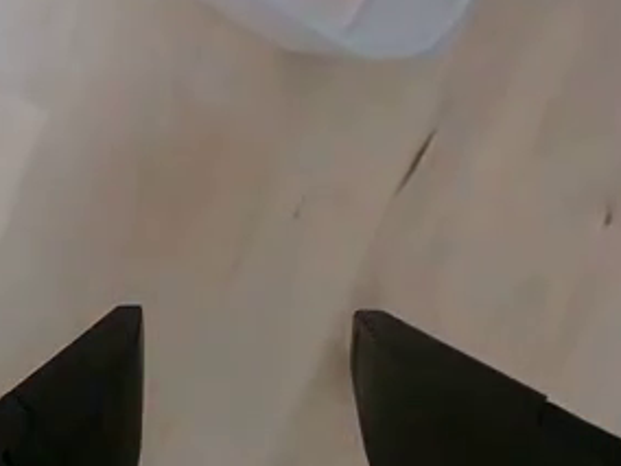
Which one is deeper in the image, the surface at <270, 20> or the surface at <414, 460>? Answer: The surface at <270, 20> is farther.
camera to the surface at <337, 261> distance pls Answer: It's about 30.4 cm away.
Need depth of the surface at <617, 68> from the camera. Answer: 32.3 cm.
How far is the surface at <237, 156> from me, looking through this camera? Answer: That's 28.6 cm.
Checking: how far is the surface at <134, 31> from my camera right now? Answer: Somewhere near 26.8 cm.
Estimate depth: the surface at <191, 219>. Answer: I'd estimate 28.5 cm.
